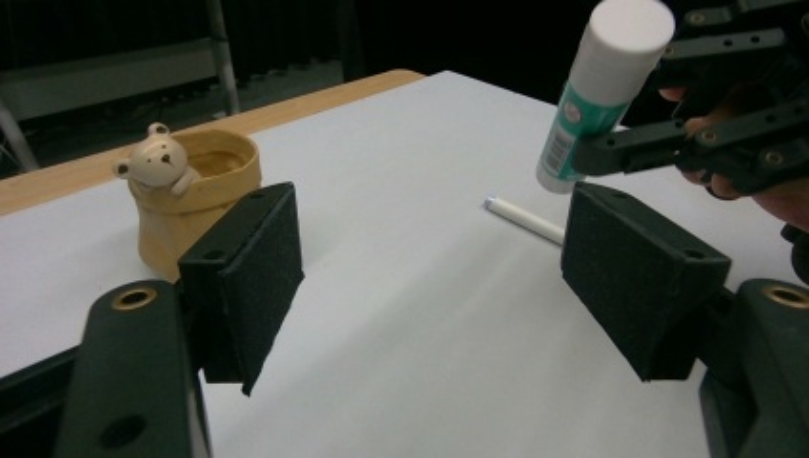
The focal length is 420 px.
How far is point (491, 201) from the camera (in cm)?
36.5
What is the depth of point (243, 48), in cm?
218.2
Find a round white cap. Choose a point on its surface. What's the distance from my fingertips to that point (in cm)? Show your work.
Where the fingertips would meet: at (441, 236), depth ≈ 11.2 cm
Round white cap: at (628, 35), depth ≈ 13.0 cm
Forward = object depth − fingertip depth = 13.0 − 11.2 = 1.8 cm
Right of the fingertips ≈ 6.1 cm
Down from the fingertips ≈ -6.3 cm
Straight-line distance = √(forward² + right² + down²) = √(1.8² + 6.1² + (-6.3)²) = 9.0 cm
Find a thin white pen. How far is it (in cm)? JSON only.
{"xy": [500, 207], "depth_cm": 36.1}
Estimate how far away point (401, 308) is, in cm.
27.1
